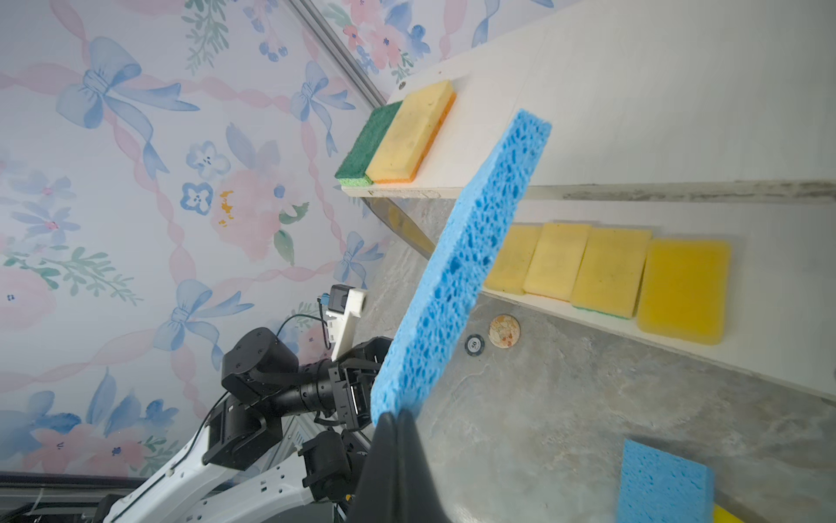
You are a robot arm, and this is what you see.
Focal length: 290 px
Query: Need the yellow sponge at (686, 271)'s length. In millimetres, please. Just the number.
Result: 113
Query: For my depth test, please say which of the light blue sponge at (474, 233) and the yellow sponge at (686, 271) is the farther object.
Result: yellow sponge
